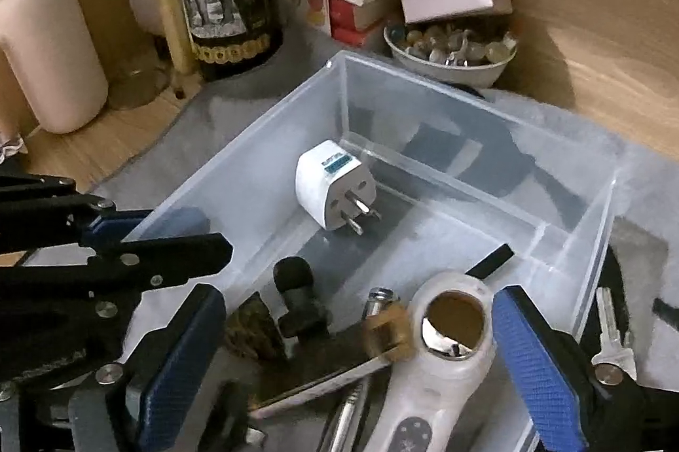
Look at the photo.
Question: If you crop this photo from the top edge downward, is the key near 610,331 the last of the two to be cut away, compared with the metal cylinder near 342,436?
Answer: no

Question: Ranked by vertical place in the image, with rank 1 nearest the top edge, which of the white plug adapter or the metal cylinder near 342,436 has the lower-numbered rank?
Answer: the white plug adapter

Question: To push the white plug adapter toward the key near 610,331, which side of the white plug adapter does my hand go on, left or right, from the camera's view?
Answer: left

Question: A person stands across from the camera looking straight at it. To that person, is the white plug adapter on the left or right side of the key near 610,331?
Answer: right

